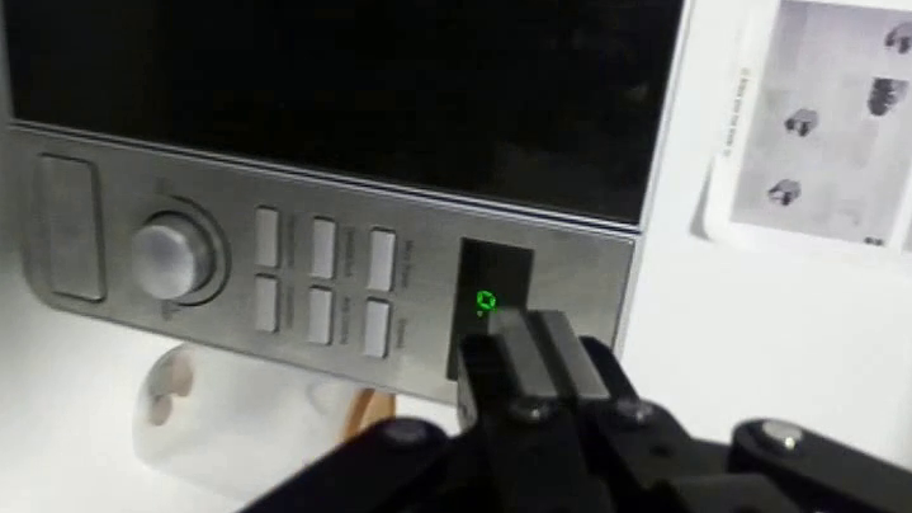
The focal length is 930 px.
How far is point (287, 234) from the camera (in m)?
0.319
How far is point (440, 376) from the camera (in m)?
0.316
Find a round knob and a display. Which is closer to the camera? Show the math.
Round knob: pixel (175, 254), depth ~ 33.0 cm
Display: pixel (496, 264), depth ~ 29.5 cm
Compare the depths: 29.5 < 33.0
Closer: display
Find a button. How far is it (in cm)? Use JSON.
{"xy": [321, 296], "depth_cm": 32.2}
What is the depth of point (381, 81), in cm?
29.0
